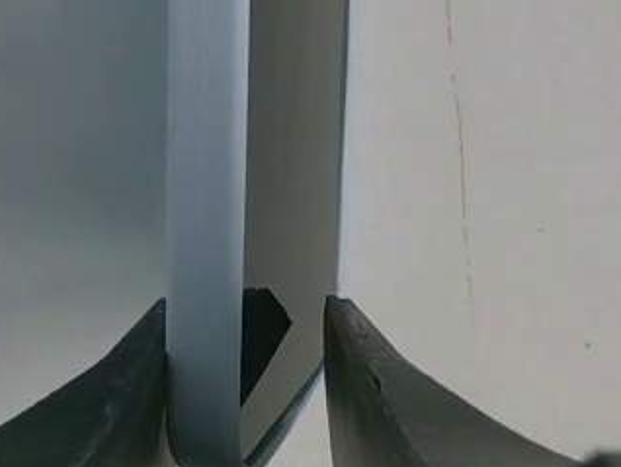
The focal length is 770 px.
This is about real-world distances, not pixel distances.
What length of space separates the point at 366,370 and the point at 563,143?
0.14m

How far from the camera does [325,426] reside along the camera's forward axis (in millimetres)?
194

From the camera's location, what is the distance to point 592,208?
9.21 inches

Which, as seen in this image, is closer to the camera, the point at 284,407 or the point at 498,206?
the point at 284,407

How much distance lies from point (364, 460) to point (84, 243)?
7.9cm

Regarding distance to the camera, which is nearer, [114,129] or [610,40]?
[114,129]

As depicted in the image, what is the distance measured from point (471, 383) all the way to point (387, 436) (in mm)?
143

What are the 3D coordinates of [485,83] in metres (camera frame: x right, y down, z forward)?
(0.046, -0.040, 0.204)

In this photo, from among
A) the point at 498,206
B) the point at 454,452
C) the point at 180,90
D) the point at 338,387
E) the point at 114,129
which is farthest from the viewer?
the point at 498,206

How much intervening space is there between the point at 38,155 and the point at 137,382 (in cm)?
6.4

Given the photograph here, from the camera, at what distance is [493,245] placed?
0.705 feet

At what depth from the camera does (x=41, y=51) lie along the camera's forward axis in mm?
143

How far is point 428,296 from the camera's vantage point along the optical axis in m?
0.20

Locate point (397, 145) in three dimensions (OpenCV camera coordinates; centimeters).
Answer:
(2.1, -2.2, 19.2)

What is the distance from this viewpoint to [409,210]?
197 mm

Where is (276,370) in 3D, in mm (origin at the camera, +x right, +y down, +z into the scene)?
(-6, 23, 130)

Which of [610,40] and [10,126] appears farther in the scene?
[610,40]

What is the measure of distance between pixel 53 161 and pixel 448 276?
109mm

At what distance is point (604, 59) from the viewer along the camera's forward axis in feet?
0.74

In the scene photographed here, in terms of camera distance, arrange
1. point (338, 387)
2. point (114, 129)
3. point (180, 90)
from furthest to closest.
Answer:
1. point (114, 129)
2. point (338, 387)
3. point (180, 90)

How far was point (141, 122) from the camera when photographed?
0.16 metres

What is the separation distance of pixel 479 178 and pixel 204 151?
12.5 cm

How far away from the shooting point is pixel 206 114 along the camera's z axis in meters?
0.10
